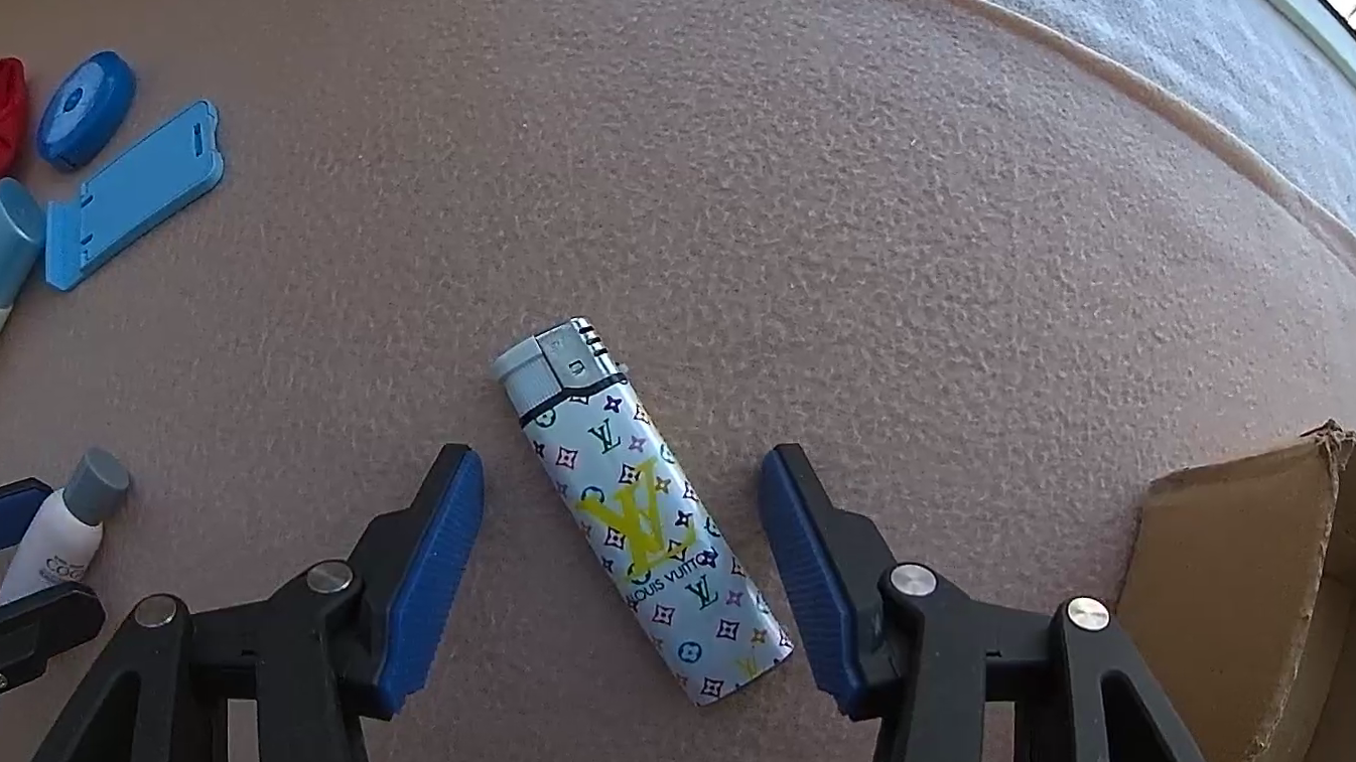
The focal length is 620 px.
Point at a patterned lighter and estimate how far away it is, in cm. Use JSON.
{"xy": [647, 516], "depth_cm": 11.1}
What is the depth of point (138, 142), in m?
0.158
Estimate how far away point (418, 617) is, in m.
0.078
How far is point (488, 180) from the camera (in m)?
0.149
